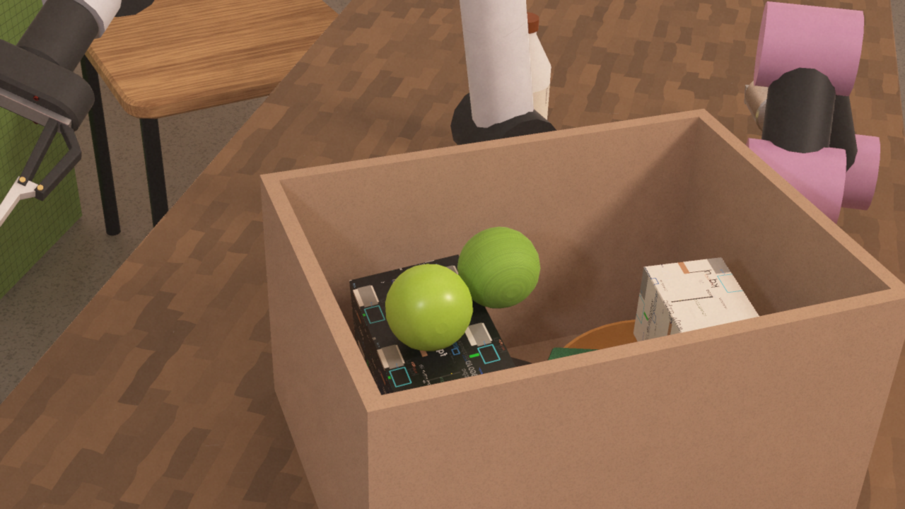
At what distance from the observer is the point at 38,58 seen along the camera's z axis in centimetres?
101.2

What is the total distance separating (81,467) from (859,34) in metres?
0.751

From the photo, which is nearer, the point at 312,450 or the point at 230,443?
the point at 312,450

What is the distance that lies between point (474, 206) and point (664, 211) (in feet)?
0.631

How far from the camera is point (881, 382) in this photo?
2.961ft

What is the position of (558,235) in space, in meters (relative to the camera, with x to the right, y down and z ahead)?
(0.094, -0.017, 1.101)

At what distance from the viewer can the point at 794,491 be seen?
0.938 m

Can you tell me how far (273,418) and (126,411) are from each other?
127 mm

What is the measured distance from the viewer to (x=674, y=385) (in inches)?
32.57

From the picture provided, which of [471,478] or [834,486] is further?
[834,486]

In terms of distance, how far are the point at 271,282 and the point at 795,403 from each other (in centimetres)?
42.2

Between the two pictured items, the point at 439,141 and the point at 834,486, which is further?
the point at 439,141

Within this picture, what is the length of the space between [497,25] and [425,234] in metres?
0.194

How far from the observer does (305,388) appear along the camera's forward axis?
3.101 ft

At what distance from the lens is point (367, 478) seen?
779mm

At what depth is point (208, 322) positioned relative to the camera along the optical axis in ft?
3.872

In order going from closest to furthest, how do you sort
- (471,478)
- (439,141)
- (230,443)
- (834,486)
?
(471,478) → (834,486) → (230,443) → (439,141)

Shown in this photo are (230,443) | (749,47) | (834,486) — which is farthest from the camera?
(749,47)

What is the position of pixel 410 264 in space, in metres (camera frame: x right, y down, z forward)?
(-0.036, 0.009, 1.063)

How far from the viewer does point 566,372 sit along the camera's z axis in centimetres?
78.6

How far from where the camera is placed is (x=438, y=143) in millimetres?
1492

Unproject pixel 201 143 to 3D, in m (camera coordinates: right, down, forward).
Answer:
(-0.557, -0.245, 2.737)

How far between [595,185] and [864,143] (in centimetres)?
32.8
